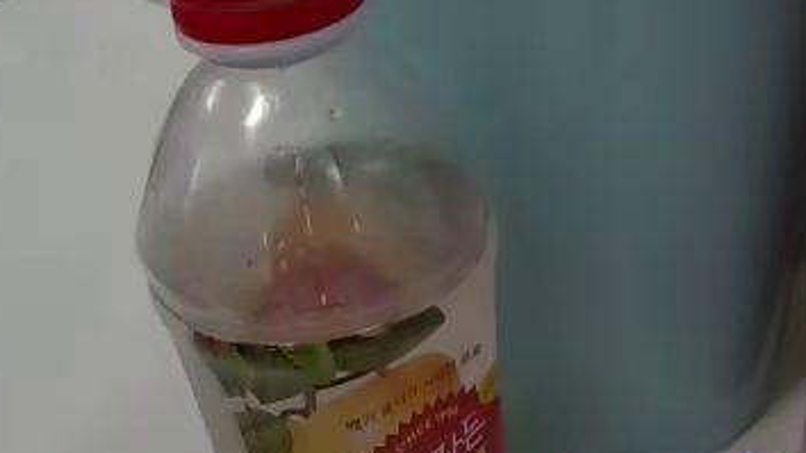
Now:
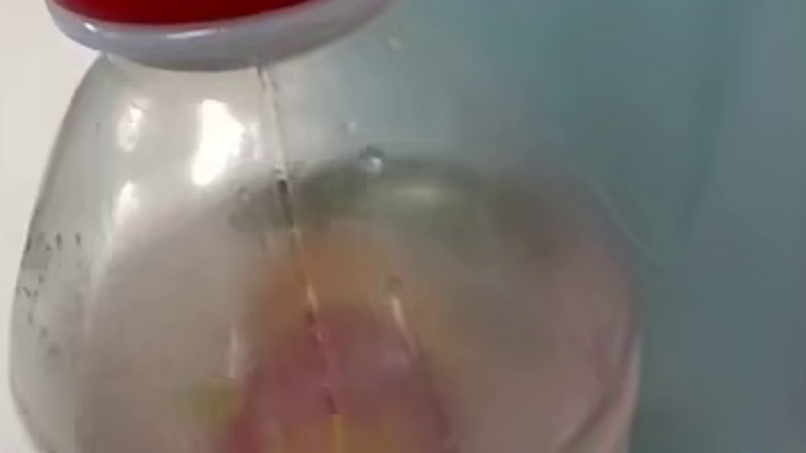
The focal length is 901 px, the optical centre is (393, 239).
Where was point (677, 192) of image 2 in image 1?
[564, 180]
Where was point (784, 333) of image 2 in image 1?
[652, 289]
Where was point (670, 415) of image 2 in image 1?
[577, 353]
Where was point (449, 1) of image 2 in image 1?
[412, 50]
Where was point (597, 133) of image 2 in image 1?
[509, 138]
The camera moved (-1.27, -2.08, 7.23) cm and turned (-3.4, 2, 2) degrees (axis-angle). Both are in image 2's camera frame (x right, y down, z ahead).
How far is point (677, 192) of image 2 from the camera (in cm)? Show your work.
Same point in image 1: (564, 180)
Lens distortion: small
Without the rotation = (564, 180) rotated by (3.4, -2, -2) degrees = (529, 121)
Disparity in x = 529 - 677 = -148 px
Pixels from centre = 529 - 393 = 136 px
Depth = (focal length * move right - pixels from centre * move ahead) / disparity = (901 * (-1.27) - 136 * 7.23) / (-148) = (-1144.27 - 983.28) / (-148) = -2127.55 / (-148) = 14.4 cm
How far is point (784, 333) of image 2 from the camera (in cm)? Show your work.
Same point in image 1: (652, 289)
Lens distortion: small
Without the rotation = (652, 289) rotated by (3.4, -2, -2) degrees = (619, 227)
Disparity in x = 619 - 784 = -165 px
Pixels from centre = 619 - 393 = 226 px
Depth = (focal length * move right - pixels from centre * move ahead) / disparity = (901 * (-1.27) - 226 * 7.23) / (-165) = (-1144.27 - 1633.98) / (-165) = -2778.25 / (-165) = 16.8 cm
